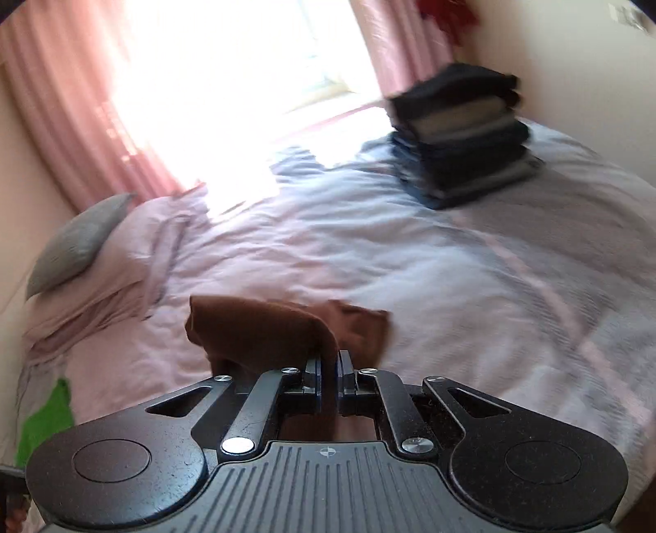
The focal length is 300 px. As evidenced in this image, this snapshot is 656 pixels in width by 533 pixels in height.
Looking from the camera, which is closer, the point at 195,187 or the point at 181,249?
the point at 181,249

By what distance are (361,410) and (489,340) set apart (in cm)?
26.6

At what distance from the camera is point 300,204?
0.69 metres

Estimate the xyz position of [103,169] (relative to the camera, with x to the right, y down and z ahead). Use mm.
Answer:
(-1303, -677, 1424)

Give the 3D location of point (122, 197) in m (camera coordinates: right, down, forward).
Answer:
(-0.685, -0.291, 0.877)

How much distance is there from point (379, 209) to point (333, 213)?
0.10m

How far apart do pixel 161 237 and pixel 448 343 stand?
2.766ft

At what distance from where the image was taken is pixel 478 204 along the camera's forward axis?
0.47 metres

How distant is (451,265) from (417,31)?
1.77m

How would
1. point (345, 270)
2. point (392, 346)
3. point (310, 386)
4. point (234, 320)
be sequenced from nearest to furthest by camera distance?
point (310, 386)
point (234, 320)
point (392, 346)
point (345, 270)

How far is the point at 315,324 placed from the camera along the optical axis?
133 millimetres

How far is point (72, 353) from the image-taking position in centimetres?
64.2

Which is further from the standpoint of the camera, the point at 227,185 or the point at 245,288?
the point at 227,185

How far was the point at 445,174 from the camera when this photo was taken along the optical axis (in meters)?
0.53

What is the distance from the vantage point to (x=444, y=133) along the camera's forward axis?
497 millimetres

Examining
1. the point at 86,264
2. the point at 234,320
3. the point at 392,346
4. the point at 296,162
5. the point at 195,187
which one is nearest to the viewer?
the point at 234,320

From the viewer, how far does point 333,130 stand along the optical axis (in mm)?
1006

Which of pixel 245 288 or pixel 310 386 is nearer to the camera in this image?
pixel 310 386

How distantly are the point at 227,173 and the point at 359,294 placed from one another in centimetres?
90.0

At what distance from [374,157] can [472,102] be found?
315 millimetres

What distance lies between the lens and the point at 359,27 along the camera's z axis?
1.41 metres

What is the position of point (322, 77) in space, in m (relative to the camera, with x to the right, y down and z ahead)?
(0.021, -1.668, 2.115)

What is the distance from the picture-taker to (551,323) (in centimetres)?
27.3
